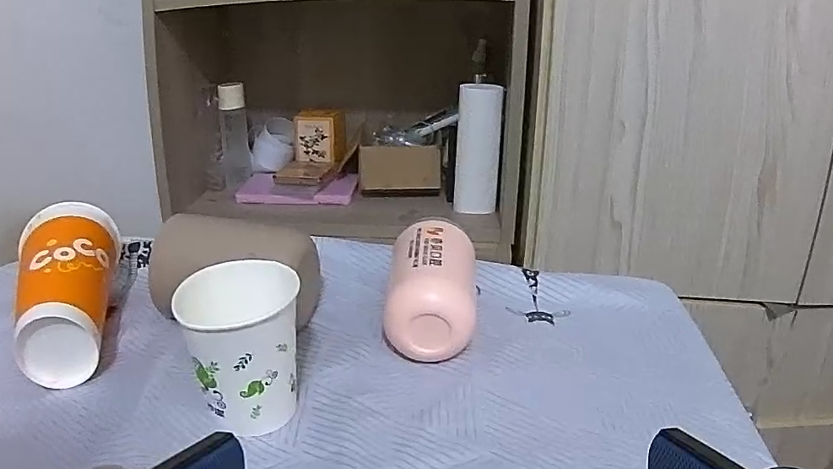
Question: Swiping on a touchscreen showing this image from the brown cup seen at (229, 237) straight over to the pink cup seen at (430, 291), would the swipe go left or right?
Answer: right

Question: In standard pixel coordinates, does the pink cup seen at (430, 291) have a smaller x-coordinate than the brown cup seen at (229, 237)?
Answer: no

